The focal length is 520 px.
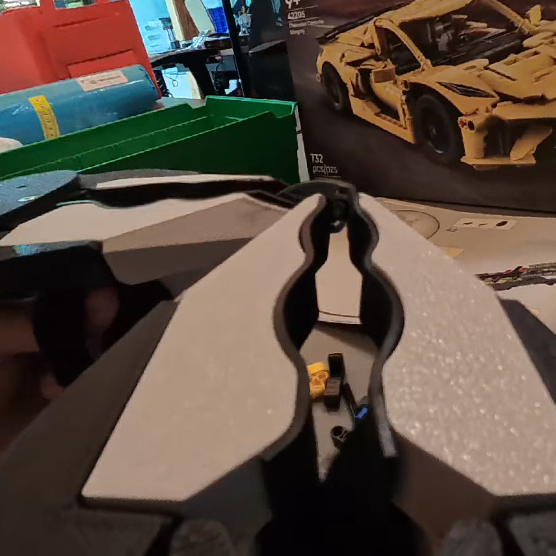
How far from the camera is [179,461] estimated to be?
0.072 metres

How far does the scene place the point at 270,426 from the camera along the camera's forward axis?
0.243 feet

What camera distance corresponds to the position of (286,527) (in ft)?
0.742

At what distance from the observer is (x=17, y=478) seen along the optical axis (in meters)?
0.072

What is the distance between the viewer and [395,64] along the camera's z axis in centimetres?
46.1

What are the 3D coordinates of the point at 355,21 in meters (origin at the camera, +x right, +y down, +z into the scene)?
(0.076, -0.239, 0.470)

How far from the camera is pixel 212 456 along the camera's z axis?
7.1cm

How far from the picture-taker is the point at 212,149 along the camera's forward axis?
1.714 feet

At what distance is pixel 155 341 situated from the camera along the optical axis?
0.091 meters

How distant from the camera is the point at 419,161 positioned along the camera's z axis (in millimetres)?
491
